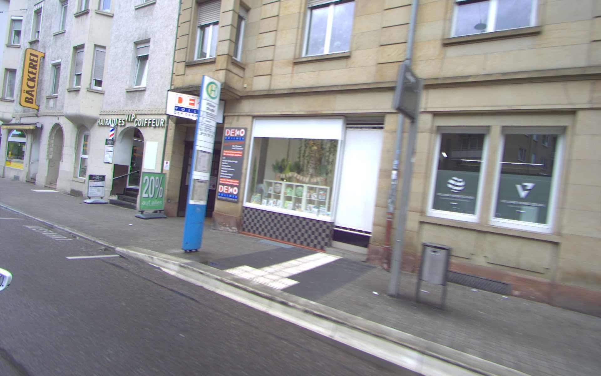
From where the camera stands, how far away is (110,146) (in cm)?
1303

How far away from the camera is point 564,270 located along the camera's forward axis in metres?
5.31

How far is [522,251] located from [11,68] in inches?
1067

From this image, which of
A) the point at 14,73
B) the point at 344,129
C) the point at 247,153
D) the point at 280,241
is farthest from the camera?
the point at 14,73

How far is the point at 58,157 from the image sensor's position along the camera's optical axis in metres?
16.4

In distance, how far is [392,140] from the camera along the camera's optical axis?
695 cm

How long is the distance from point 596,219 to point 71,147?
18.9 metres

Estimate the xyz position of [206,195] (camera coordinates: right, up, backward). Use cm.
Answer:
(-201, 1, -649)

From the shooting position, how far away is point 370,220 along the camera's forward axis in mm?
7437

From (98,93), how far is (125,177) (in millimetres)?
3781

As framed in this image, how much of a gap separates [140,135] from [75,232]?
23.6 feet

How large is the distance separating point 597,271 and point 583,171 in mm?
1612

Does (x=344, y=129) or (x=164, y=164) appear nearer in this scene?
(x=344, y=129)

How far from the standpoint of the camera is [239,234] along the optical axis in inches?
357

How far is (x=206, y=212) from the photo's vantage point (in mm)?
6558

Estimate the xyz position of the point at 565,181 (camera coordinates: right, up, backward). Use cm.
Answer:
(465, 25, -544)

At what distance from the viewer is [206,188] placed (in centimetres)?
649

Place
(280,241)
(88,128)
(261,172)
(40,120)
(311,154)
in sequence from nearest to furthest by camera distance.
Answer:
1. (280,241)
2. (311,154)
3. (261,172)
4. (88,128)
5. (40,120)

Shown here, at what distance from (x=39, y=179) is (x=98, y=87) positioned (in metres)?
6.88

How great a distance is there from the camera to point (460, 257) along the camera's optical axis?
20.4 feet

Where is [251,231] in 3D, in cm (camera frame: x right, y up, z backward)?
(-147, -97, -906)

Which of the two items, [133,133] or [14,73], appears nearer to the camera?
[133,133]
